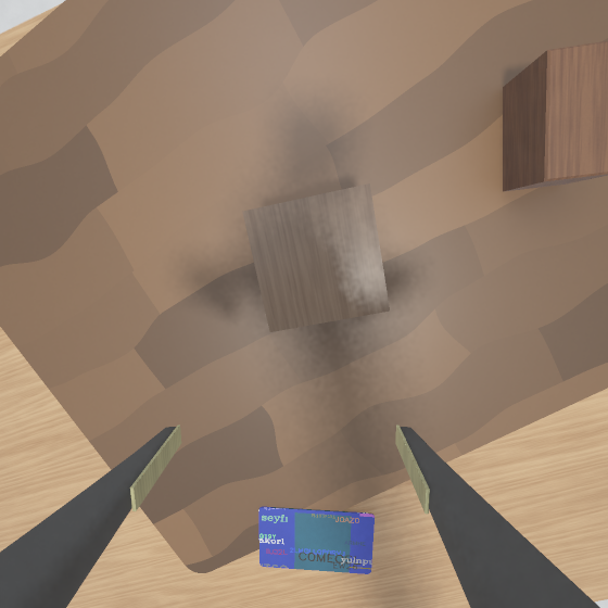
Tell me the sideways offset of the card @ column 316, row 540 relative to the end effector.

Right 12 millimeters

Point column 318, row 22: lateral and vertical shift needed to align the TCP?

Right 11 millimeters / up 189 millimeters

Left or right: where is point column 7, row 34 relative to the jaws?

Left

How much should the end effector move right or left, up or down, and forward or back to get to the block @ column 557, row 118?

Right 120 millimeters / up 124 millimeters / forward 57 millimeters

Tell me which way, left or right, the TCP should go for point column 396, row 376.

Right

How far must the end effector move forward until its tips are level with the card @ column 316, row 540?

110 millimeters

